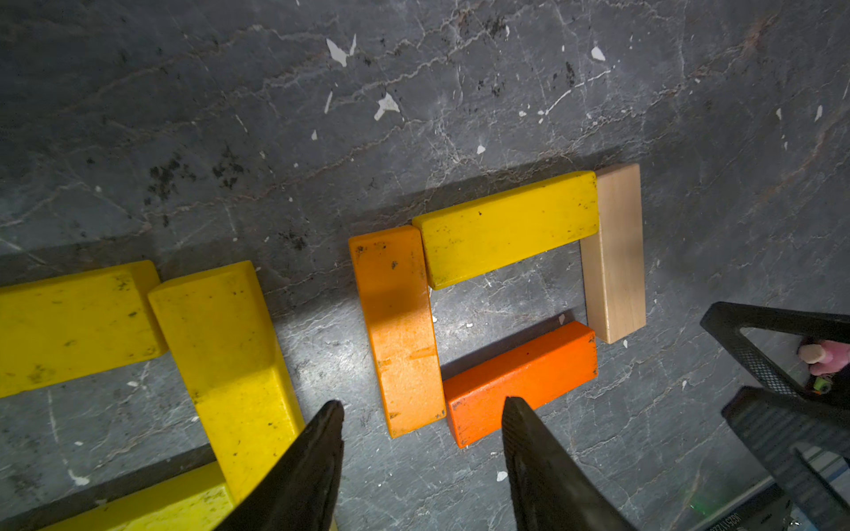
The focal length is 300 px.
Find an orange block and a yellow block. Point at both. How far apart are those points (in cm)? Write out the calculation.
Orange block: at (538, 371), depth: about 15.4 cm
Yellow block: at (488, 233), depth: about 12.9 cm
Offset across the image: about 7.3 cm
Depth offset = 15.4 - 12.9 = 2.5 cm
Straight-line distance = sqrt(offset across the image^2 + depth offset^2) = sqrt(7.3^2 + 2.5^2) = 7.7 cm
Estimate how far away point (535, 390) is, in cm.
15.5
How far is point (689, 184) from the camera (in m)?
0.18
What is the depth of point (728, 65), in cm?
17.6
